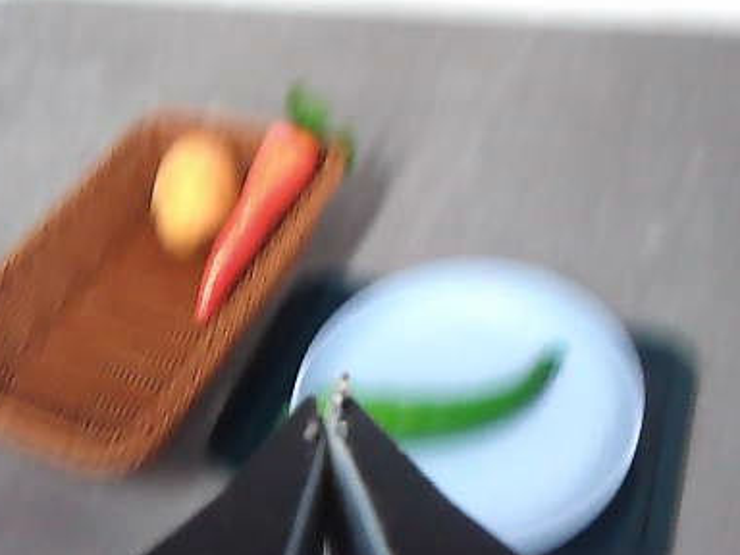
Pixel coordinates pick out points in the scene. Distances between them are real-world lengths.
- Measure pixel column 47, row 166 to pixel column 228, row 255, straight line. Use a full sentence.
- A straight line from pixel column 47, row 166 to pixel column 228, row 255 would be 282 mm long.
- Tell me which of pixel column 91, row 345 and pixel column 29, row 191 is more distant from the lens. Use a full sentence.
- Comparing how far pixel column 91, row 345 and pixel column 29, row 191 are from the camera, the farther is pixel column 29, row 191.
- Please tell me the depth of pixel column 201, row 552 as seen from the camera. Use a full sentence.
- The distance between the camera and pixel column 201, row 552 comes out to 85 mm.
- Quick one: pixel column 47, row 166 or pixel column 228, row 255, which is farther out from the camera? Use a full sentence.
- In this photo, of pixel column 228, row 255 and pixel column 47, row 166, the more distant one is pixel column 47, row 166.
